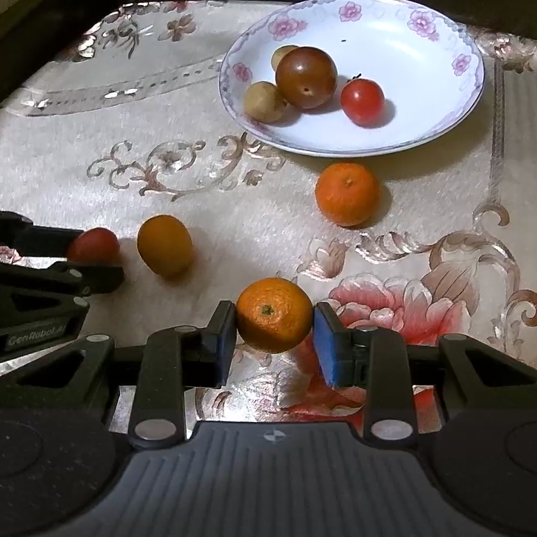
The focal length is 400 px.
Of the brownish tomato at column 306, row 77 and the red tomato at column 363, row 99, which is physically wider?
the brownish tomato

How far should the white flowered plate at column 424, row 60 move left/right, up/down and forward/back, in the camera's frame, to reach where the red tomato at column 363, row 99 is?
left: 5.8 centimetres, then down: 4.5 centimetres, then back: 3.6 centimetres

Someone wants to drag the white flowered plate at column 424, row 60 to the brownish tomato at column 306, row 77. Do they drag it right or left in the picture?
left

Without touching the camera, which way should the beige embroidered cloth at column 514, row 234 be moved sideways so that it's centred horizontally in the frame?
left

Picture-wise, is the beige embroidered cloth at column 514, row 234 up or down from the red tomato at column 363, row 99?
down

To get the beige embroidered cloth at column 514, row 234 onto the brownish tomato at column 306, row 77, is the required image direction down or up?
up

